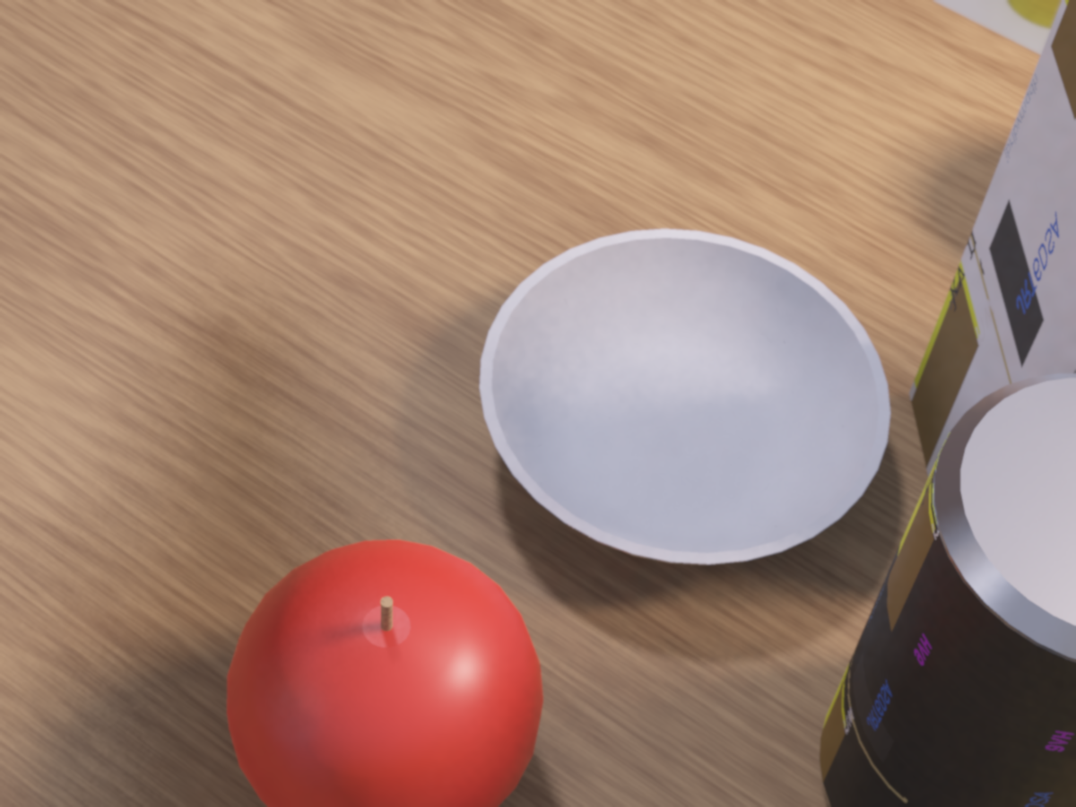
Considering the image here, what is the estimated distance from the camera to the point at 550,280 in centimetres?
50.4

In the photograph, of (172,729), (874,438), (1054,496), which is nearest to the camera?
(1054,496)

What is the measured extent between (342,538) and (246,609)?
0.03 meters

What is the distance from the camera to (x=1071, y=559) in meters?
0.35

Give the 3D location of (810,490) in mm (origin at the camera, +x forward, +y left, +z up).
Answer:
(486, -69, -22)

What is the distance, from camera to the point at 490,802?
404 millimetres

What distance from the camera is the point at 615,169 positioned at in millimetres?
560

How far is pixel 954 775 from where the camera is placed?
38.7 centimetres

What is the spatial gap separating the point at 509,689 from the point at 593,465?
105mm

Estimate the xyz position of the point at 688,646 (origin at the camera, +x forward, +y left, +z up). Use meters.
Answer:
(0.469, -0.037, -0.060)

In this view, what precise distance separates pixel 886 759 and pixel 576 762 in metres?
0.08

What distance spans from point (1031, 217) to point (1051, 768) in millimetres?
124

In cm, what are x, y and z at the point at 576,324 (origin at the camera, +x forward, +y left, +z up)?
(51.1, -1.0, 2.1)

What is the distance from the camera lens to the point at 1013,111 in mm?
585

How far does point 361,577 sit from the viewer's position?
1.321 feet

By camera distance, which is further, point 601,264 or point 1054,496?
point 601,264

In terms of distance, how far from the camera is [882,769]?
408mm

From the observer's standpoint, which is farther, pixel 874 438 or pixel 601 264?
pixel 601 264

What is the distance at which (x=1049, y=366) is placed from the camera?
0.41m

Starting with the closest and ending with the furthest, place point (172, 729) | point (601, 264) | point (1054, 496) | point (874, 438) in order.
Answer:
point (1054, 496), point (172, 729), point (874, 438), point (601, 264)

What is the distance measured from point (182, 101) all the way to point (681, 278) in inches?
6.35

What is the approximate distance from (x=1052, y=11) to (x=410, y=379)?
1206 mm

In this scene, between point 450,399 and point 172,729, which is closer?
point 172,729
